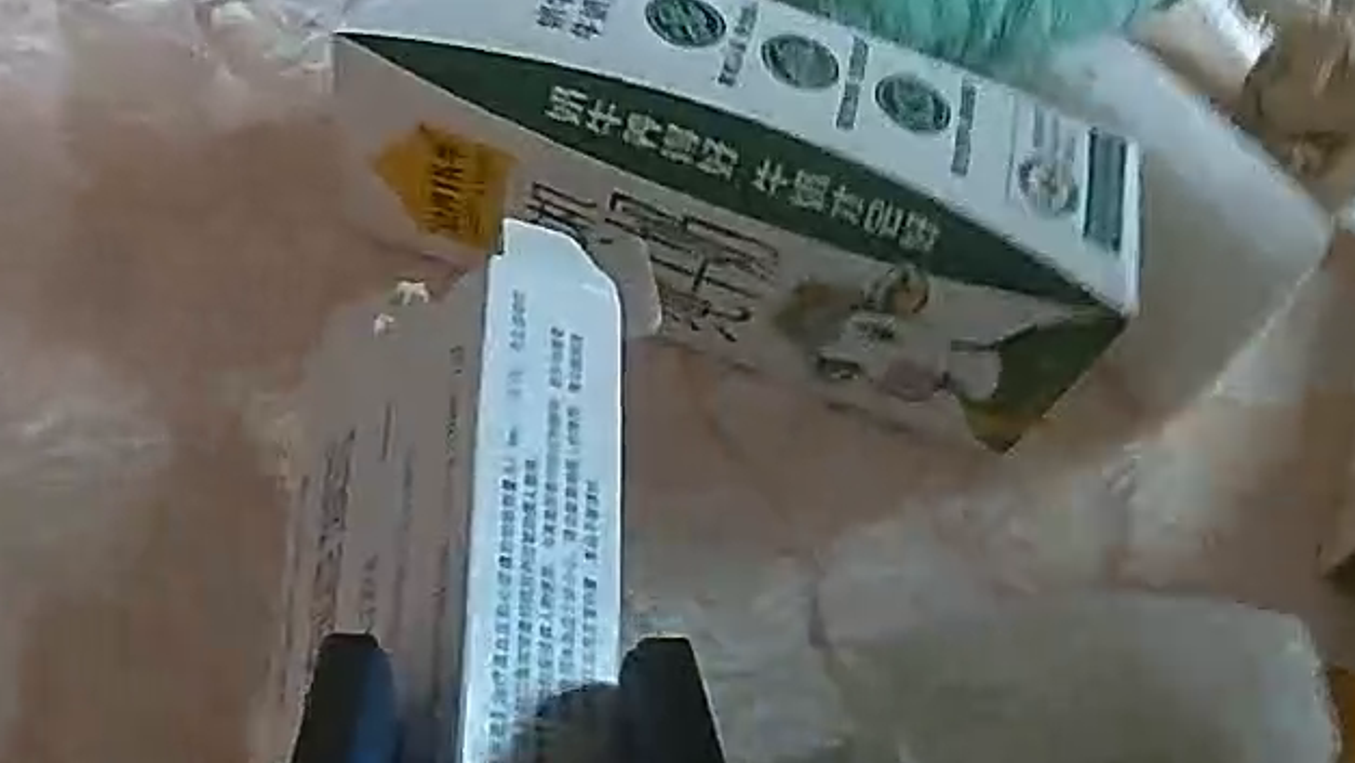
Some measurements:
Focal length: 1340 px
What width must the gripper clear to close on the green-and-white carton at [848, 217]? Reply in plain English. It's about 5.5 centimeters across.
